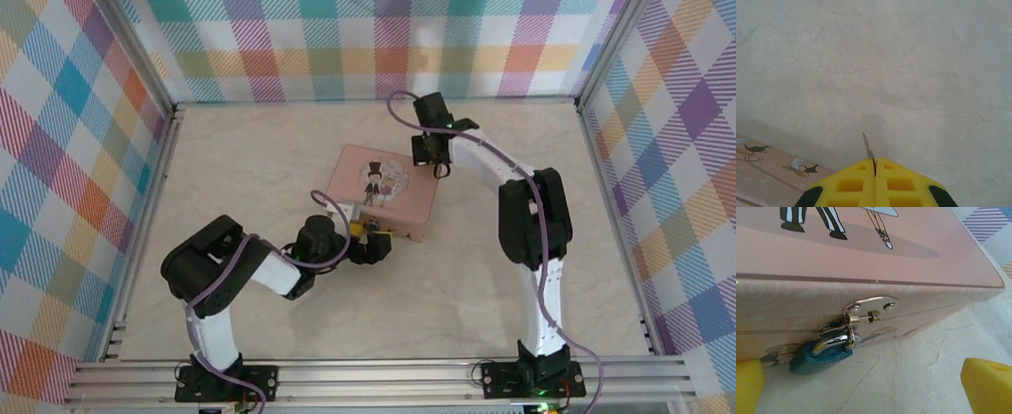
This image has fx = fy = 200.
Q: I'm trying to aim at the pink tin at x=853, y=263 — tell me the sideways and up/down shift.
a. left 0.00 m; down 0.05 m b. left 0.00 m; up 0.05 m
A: b
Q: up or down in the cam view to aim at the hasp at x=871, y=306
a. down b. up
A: b
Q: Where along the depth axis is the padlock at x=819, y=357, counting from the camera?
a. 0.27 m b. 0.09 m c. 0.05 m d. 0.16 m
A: b
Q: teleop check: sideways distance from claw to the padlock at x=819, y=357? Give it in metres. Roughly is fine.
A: Left 0.02 m
